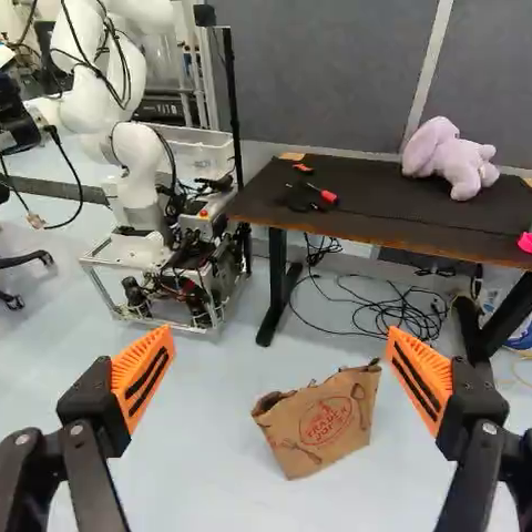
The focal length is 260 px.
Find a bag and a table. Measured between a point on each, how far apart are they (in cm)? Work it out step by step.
Bag: pixel (320, 422), depth ≈ 76.8 cm
Table: pixel (358, 224), depth ≈ 72.0 cm
Offset in the image plane ≈ 57.5 cm
Depth offset = 76.8 - 72.0 = 4.8 cm
Straight-line distance = √(offset in the image plane² + depth offset²) = √(57.5² + 4.8²) = 57.7 cm
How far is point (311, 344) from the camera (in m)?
1.187
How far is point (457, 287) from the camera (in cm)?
138.1
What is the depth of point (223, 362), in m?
1.117
